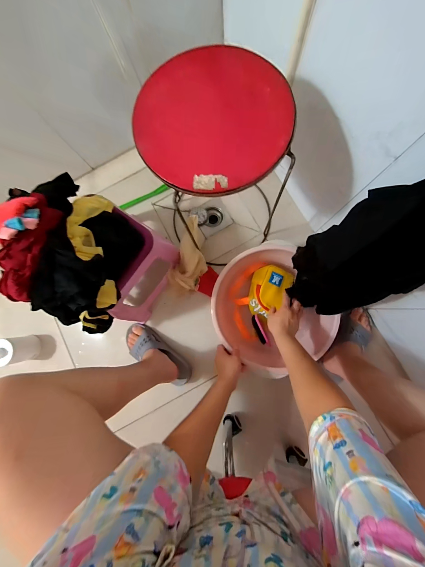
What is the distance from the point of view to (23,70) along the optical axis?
1.819 ft

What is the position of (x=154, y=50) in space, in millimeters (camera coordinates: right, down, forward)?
(-167, -675, 634)

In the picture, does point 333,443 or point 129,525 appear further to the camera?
point 333,443

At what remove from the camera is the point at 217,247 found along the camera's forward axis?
34.04 inches

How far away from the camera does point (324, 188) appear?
63.1cm

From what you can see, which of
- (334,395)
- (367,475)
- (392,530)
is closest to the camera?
(392,530)

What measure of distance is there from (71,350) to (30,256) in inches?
22.34

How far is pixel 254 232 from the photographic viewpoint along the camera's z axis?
0.857m

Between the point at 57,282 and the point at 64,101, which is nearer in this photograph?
the point at 57,282

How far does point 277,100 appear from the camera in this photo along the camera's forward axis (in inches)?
14.62

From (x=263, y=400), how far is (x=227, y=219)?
66.3cm

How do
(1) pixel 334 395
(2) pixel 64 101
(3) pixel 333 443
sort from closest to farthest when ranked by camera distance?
(3) pixel 333 443 → (1) pixel 334 395 → (2) pixel 64 101

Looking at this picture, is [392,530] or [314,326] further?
[314,326]

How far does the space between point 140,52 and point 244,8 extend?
13.84 inches

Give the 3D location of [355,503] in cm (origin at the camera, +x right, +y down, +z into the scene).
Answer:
(14.9, 22.7, 23.7)

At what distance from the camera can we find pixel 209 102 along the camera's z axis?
1.286 feet

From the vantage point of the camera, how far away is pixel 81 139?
2.518ft

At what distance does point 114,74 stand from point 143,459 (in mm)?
920

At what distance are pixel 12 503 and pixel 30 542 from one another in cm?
5.1

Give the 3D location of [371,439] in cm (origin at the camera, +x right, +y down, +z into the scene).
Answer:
(20.3, 19.8, 28.9)

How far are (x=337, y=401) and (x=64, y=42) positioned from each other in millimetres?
969

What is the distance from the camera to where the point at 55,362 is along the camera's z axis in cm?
82.2

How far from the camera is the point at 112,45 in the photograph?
0.570 m
